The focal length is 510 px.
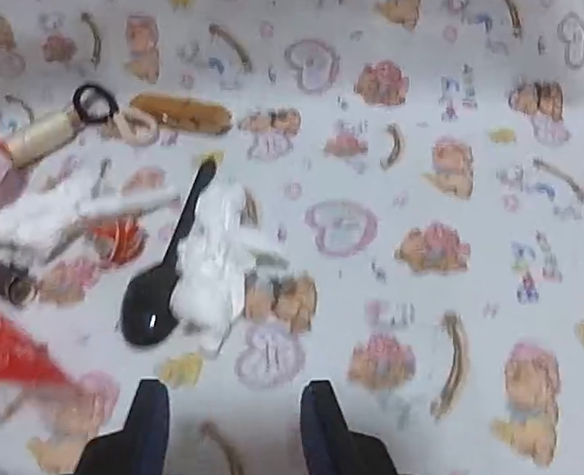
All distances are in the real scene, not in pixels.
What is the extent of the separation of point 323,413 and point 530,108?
0.26m

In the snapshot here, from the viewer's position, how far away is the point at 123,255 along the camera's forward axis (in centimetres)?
22.0

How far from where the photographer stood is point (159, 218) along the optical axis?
0.790ft

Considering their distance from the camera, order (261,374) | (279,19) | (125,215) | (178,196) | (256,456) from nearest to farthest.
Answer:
(256,456) → (261,374) → (125,215) → (178,196) → (279,19)

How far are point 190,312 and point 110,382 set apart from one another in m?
0.04

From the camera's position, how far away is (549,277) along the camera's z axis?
194mm

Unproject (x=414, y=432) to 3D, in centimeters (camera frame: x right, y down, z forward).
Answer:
(4.2, 6.4, 15.5)

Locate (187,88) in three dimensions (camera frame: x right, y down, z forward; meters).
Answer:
(-0.066, -0.097, 0.311)

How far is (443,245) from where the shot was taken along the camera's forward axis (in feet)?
0.69

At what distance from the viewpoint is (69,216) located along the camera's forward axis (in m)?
0.23

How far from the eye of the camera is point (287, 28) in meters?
0.28

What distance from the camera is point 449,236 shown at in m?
0.21

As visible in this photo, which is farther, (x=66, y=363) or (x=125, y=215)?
(x=125, y=215)

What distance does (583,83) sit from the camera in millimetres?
264

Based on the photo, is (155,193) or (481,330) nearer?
(481,330)

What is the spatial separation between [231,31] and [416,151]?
13.1 centimetres

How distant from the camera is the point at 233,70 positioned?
30.3cm

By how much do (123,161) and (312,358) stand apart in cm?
17.1

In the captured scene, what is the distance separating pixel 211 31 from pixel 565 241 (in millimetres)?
229

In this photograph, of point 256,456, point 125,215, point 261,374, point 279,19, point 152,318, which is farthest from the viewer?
point 279,19

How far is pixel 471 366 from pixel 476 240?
0.06 meters

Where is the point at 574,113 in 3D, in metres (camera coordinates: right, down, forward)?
(0.179, -0.079, 0.273)

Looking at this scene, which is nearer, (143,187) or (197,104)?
(143,187)
